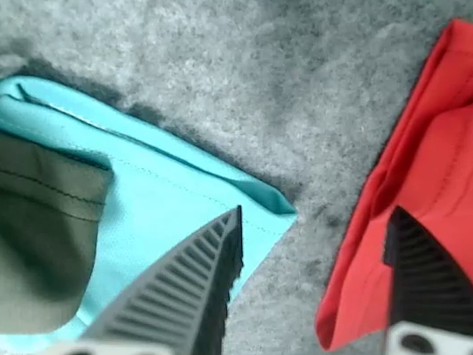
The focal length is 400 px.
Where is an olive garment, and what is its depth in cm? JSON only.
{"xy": [39, 225], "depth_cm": 13.1}
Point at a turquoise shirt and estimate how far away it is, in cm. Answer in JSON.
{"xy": [171, 197], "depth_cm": 15.0}
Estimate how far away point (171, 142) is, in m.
0.137
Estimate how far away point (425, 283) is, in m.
0.092
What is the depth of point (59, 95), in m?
0.124
